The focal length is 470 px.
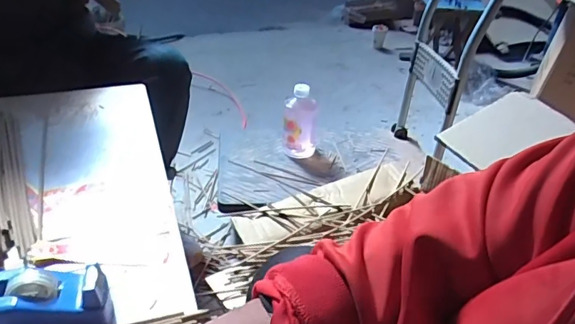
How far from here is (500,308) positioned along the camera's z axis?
0.819 feet

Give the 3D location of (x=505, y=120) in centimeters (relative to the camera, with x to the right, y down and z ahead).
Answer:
(36.7, -7.0, 79.6)

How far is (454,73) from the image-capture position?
1075mm

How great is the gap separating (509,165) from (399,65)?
75.71 inches

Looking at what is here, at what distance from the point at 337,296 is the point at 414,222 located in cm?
7.2

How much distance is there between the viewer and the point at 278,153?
1278 mm

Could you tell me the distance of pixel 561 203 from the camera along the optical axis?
25.4cm

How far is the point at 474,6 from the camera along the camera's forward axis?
76.14 inches

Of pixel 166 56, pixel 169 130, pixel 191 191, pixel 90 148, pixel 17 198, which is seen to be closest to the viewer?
pixel 17 198

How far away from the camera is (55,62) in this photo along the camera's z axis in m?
1.035

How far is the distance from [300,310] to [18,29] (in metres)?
0.984

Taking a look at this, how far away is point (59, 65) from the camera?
103.6cm

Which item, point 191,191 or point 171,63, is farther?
point 191,191

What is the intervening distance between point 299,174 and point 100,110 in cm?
55.7

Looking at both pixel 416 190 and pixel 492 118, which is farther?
pixel 416 190

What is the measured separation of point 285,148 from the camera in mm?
1274

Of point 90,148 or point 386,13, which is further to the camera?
point 386,13

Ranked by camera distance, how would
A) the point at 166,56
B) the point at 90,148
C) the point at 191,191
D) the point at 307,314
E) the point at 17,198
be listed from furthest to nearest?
the point at 191,191 > the point at 166,56 > the point at 90,148 > the point at 17,198 > the point at 307,314

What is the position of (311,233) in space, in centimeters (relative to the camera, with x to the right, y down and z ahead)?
(4.3, 13.0, 85.8)

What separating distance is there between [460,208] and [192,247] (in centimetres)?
86.5

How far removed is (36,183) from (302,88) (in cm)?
71.9

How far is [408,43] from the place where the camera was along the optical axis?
7.565 feet

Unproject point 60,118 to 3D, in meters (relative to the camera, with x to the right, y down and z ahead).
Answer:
(-0.370, -0.071, 0.770)
